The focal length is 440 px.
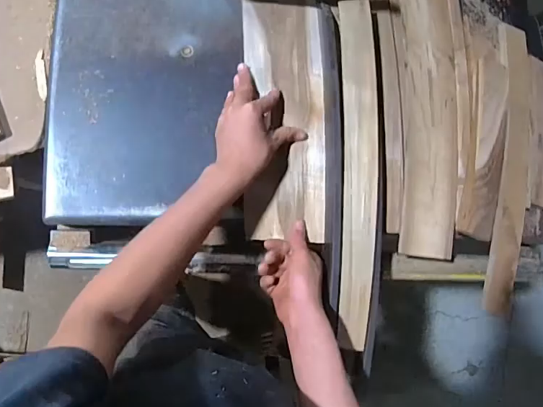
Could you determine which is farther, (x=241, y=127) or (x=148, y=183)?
(x=148, y=183)

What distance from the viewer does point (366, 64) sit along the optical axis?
60.2 cm

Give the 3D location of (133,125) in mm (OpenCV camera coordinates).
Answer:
(-191, -114, 603)

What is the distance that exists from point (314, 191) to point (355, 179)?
6.3 cm

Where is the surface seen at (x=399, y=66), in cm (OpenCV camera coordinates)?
(20.6, -21.4, 65.3)

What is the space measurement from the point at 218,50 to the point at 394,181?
31.6 centimetres

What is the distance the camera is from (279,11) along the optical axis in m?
0.637

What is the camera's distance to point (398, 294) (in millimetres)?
1527

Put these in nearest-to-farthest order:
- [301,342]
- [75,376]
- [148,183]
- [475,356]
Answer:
[75,376] → [301,342] → [148,183] → [475,356]

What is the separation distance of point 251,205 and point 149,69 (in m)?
0.248

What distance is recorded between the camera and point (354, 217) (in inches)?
23.57

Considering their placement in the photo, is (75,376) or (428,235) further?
(428,235)

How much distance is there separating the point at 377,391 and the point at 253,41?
4.243 ft

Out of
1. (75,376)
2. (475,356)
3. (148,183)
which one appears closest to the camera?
(75,376)

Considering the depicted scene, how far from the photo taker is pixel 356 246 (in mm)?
596

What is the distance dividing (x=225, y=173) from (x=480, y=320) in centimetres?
143.2

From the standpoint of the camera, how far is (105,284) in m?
0.381

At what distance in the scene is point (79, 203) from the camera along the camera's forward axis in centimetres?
58.3

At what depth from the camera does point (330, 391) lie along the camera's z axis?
47.6 centimetres

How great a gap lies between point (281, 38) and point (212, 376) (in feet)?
1.583

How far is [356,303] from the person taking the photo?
585 millimetres

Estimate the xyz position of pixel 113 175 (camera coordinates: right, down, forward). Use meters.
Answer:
(-0.219, -0.042, 0.595)
